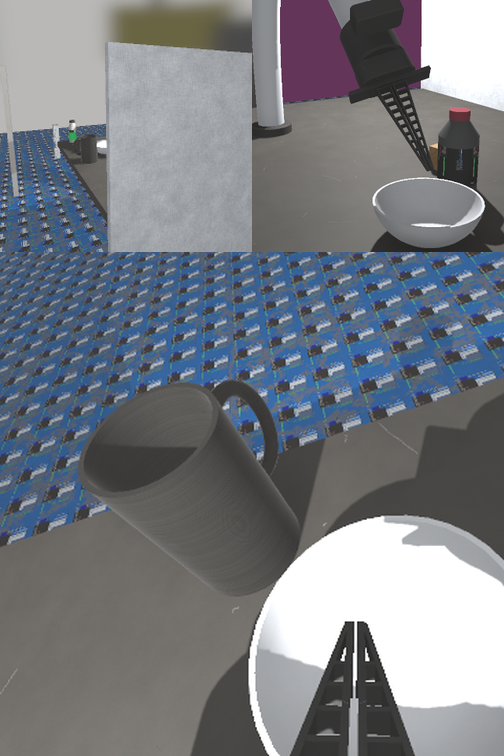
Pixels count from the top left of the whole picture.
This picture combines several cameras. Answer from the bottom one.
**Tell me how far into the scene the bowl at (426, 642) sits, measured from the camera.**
about 22.3 cm

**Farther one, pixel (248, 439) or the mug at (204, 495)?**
pixel (248, 439)

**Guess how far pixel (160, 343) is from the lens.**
about 230.0 cm

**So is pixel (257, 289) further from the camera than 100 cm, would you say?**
yep

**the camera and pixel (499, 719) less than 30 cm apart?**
yep

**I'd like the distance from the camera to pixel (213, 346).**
about 210.2 cm

